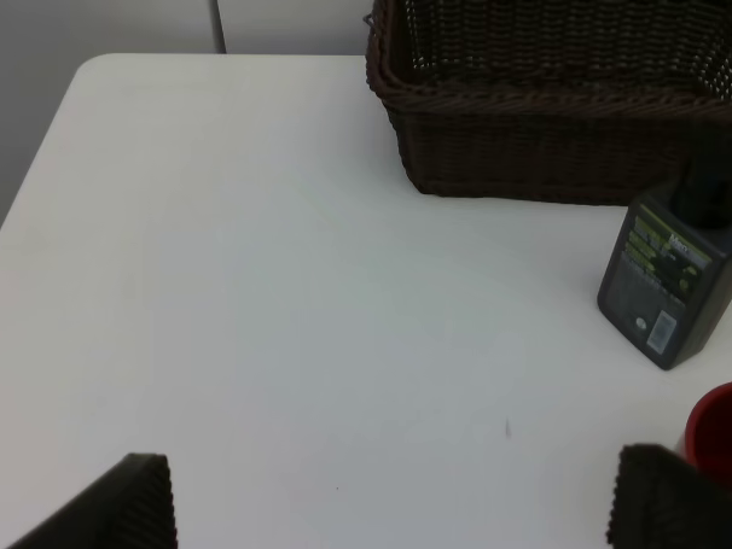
### What's the range from the camera to the dark green bottle located at (675, 272)? A rough figure will do. Don't use digits.
four hundred nine millimetres

### Which side of the fingers is the dark green bottle located at (675, 272) on, and how far over? A rough figure will do. Don't use digits.
one hundred sixty-six millimetres to the right

